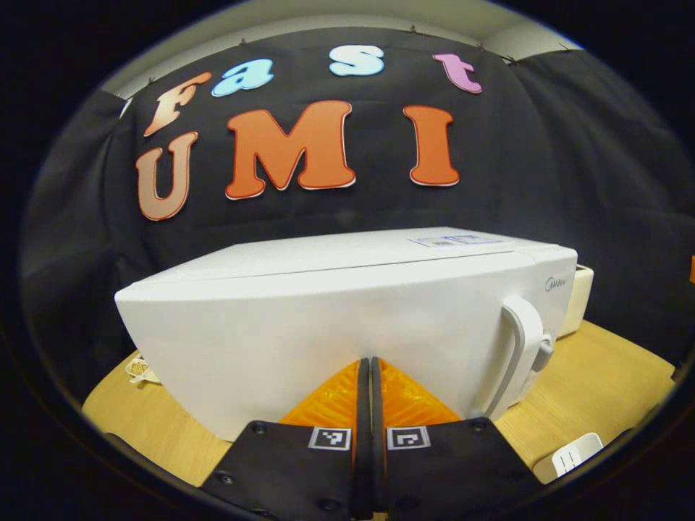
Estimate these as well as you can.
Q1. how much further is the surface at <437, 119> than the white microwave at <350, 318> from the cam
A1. 42.6 cm.

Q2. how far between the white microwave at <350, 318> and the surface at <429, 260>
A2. 6.8 cm.

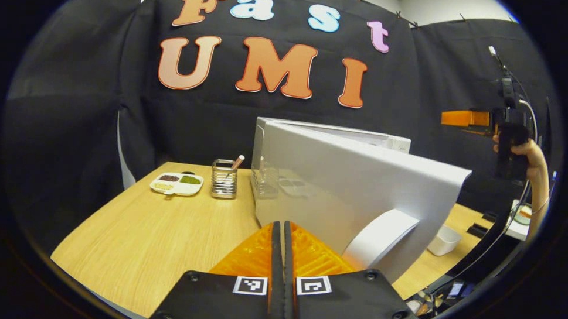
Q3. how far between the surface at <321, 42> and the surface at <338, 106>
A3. 40.7 cm.

